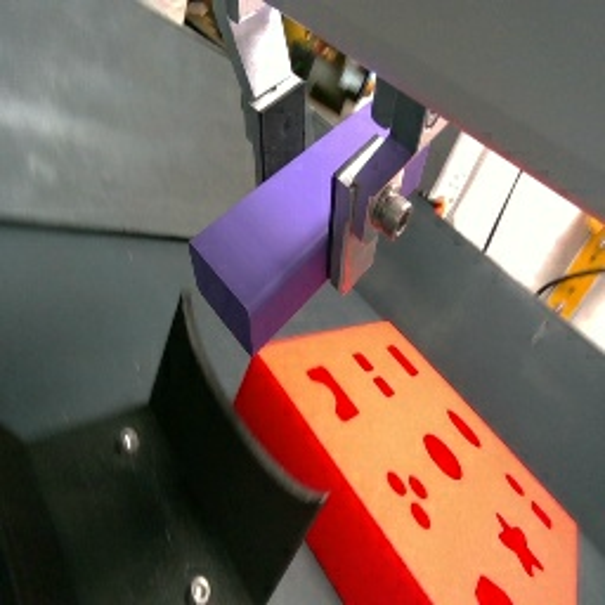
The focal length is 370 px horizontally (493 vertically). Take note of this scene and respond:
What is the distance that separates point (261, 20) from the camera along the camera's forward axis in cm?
12.0

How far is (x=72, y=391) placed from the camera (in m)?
0.23

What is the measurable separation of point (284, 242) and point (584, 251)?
21.87 inches

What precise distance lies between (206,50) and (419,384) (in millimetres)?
414

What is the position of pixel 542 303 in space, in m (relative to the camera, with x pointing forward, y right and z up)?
(0.488, 0.329, -0.001)

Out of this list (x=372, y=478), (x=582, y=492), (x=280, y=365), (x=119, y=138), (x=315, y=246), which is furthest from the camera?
(x=582, y=492)

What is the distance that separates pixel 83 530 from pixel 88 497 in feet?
0.04

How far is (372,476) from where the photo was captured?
0.23 meters

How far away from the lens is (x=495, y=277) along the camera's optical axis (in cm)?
51.5

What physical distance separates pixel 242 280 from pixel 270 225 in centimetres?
2.0

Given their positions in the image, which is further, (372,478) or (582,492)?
(582,492)

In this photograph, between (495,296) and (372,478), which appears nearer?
(372,478)

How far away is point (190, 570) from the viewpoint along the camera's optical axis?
0.18 meters

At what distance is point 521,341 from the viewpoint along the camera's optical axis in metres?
0.49

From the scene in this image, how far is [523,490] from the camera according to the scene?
1.072 ft

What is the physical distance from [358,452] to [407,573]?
61 millimetres

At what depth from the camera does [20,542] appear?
0.448 ft

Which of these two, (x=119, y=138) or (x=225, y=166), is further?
(x=225, y=166)

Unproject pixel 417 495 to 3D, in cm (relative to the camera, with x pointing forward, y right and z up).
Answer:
(25.7, 8.5, -10.1)

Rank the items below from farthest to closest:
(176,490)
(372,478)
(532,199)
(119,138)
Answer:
(532,199) > (119,138) > (372,478) > (176,490)

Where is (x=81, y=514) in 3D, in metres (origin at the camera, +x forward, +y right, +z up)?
(0.177, -0.104, -0.077)

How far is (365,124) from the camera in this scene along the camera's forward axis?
15.8cm

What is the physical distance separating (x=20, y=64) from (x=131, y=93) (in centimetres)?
10.0
